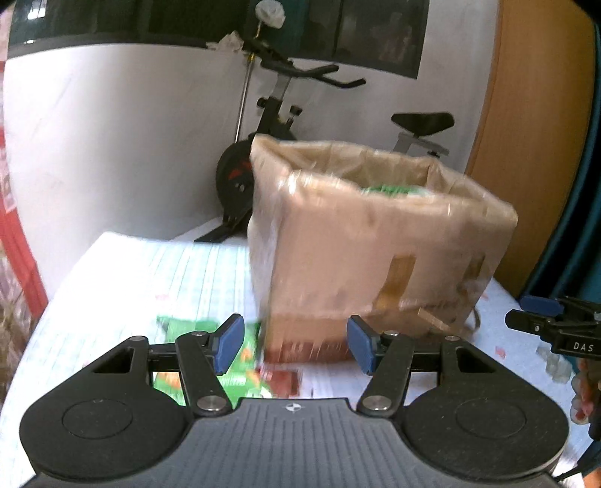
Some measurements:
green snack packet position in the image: column 241, row 370
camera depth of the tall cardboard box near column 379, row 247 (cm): 23.8
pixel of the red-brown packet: column 284, row 378
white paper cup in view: N
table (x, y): column 150, row 270
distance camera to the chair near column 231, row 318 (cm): not visible
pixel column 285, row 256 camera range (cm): 22.9
